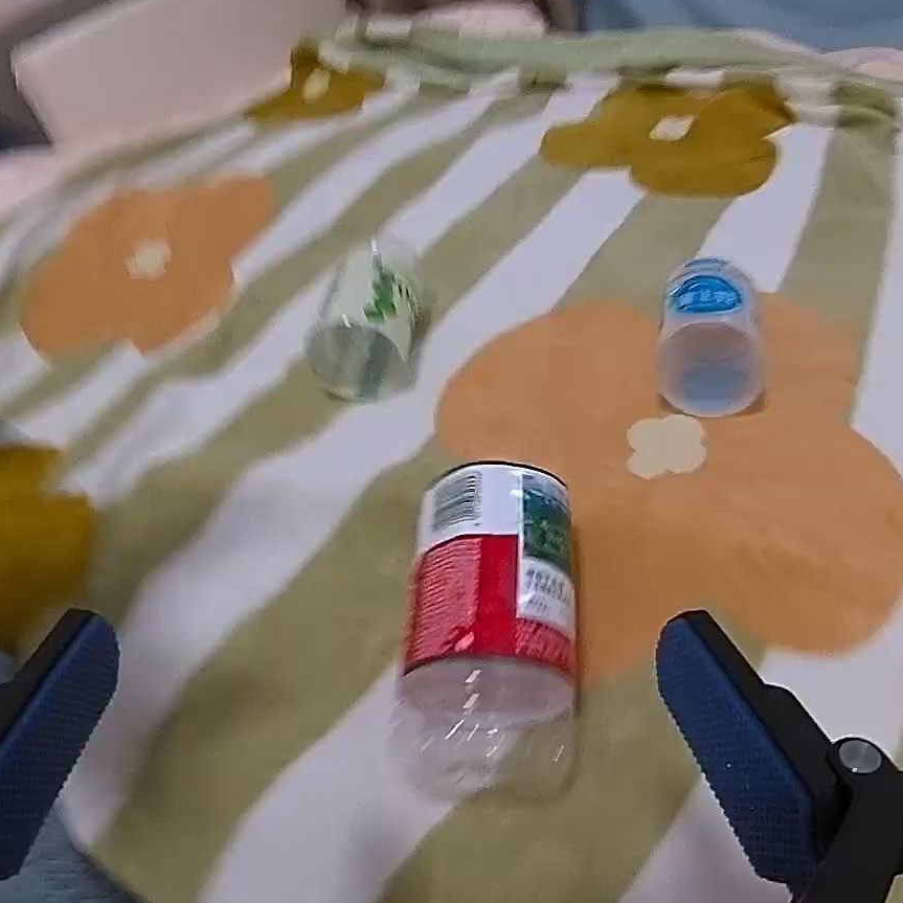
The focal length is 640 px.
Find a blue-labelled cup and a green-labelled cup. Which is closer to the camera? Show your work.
Blue-labelled cup: pixel (707, 338), depth: about 28.7 cm
Green-labelled cup: pixel (367, 333), depth: about 37.1 cm
Depths: 28.7 < 37.1
Closer to the camera: blue-labelled cup
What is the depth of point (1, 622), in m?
0.336
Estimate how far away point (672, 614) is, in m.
0.238
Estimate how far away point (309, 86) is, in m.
0.871
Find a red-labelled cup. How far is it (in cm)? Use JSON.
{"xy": [492, 618], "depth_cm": 21.7}
